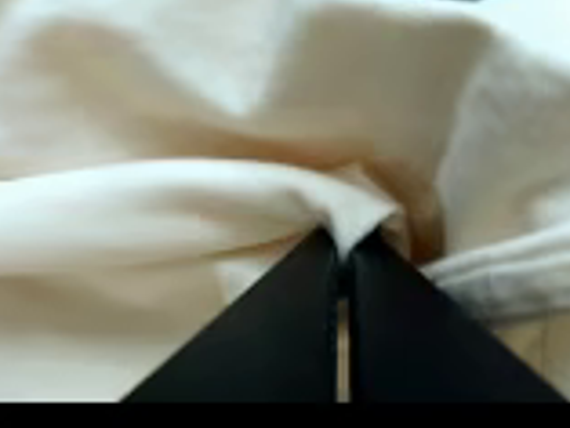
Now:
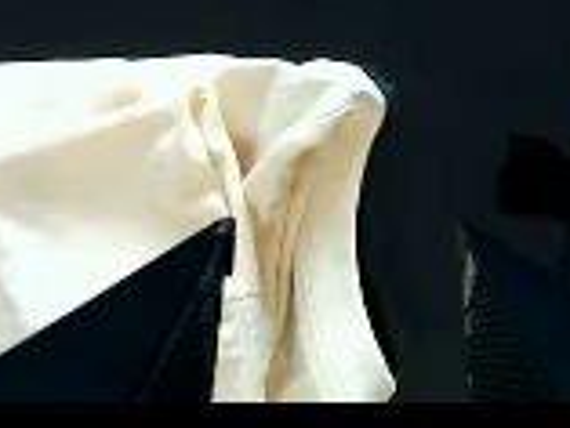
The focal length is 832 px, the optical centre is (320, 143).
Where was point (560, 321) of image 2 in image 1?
on the gripper
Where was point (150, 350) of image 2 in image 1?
on the gripper
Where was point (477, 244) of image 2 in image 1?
on the gripper
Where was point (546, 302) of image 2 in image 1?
on the gripper
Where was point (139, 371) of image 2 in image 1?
on the gripper
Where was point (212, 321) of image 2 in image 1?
on the gripper
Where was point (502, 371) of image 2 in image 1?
on the gripper
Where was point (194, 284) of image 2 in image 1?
on the gripper
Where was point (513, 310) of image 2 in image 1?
on the gripper
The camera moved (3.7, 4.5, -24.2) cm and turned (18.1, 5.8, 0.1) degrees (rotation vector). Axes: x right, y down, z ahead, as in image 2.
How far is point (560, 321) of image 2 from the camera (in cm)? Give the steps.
Same point in image 1: it moves with the camera, so can't triangulate
Depth by eye ≈ 11.9 cm
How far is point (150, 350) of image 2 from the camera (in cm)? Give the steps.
Same point in image 1: it moves with the camera, so can't triangulate
Depth by eye ≈ 11.5 cm
